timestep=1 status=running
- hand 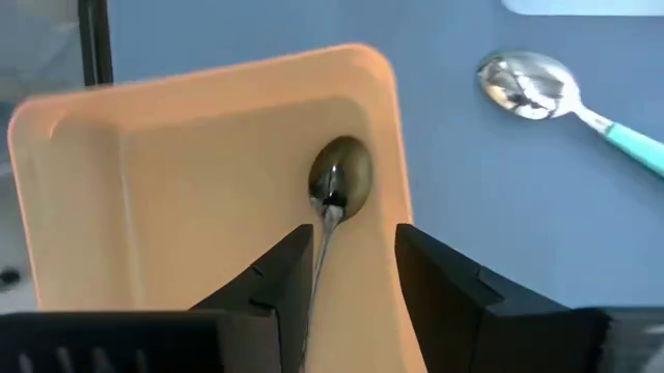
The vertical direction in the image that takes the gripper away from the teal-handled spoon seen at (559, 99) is down.
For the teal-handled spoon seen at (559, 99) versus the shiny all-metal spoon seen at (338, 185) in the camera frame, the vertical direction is up.
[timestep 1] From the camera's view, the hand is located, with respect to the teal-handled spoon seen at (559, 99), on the left.
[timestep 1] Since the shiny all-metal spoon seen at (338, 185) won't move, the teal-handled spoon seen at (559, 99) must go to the left in the image to meet it.
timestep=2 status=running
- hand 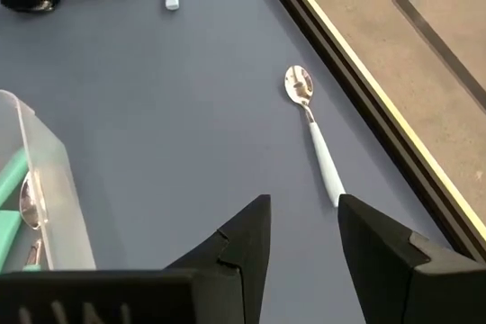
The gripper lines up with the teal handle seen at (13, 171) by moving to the left.
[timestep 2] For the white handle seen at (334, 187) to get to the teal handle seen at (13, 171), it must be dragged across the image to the left.
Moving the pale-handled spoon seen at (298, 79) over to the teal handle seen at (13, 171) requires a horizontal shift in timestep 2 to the left.
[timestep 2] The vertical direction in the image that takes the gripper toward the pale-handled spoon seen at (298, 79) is up.
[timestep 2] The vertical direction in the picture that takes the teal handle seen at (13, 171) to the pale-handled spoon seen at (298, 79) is up.
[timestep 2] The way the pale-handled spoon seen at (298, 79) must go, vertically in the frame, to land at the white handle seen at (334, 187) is down.
